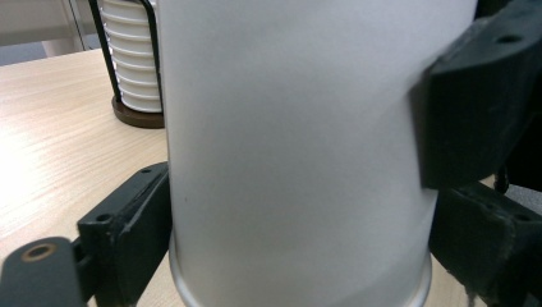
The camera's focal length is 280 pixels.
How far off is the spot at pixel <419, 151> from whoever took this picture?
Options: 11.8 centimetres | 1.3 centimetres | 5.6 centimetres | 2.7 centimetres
5.6 centimetres
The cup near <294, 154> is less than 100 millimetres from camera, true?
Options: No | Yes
Yes
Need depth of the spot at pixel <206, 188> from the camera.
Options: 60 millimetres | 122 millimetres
60 millimetres
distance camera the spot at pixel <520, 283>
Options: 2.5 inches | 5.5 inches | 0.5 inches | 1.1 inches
2.5 inches
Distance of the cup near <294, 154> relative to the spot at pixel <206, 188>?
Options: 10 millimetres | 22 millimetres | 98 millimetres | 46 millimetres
22 millimetres
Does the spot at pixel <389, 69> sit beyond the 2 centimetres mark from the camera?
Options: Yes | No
Yes
